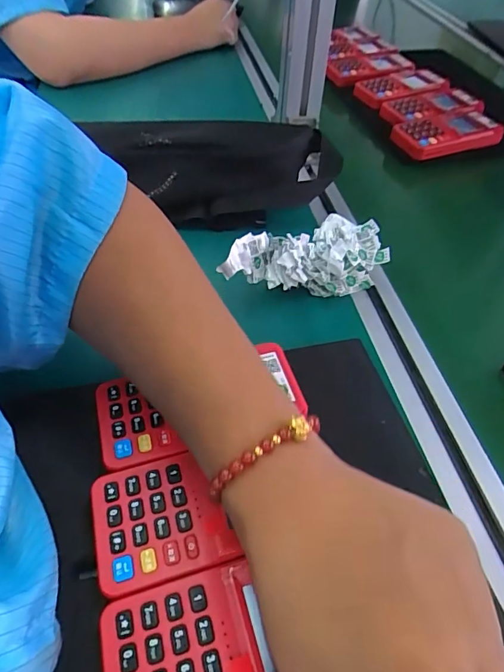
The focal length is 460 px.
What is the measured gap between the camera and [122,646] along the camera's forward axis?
7.73 inches

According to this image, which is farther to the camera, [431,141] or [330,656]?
[431,141]

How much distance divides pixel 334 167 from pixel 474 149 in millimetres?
213

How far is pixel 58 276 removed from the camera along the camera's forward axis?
22.6cm

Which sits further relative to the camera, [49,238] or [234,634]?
[49,238]

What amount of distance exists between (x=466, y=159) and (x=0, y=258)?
1.755 ft

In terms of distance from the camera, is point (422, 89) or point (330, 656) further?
point (422, 89)

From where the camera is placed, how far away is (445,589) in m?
0.148

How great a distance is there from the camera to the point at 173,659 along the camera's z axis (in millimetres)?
194

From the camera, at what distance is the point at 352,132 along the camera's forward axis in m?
0.632

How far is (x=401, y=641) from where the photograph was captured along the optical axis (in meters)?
0.140

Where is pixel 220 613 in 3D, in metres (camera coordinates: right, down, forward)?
(-0.014, 0.125, 0.205)

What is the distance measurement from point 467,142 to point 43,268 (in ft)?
1.615

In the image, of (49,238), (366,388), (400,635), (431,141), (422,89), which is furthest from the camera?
(422,89)

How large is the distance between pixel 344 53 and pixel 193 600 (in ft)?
2.413

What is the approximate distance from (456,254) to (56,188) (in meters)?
0.785

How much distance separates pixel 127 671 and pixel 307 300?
276 millimetres

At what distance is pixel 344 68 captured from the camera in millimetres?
634

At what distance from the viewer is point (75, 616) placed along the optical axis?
0.220 m

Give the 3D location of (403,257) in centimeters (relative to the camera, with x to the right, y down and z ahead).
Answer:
(25.8, -13.4, 77.7)

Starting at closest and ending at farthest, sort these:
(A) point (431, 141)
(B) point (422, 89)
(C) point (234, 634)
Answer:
1. (C) point (234, 634)
2. (A) point (431, 141)
3. (B) point (422, 89)

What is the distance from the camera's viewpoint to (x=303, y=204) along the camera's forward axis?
43.3cm

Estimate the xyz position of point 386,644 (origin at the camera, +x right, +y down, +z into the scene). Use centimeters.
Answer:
(4.2, 9.5, 14.1)
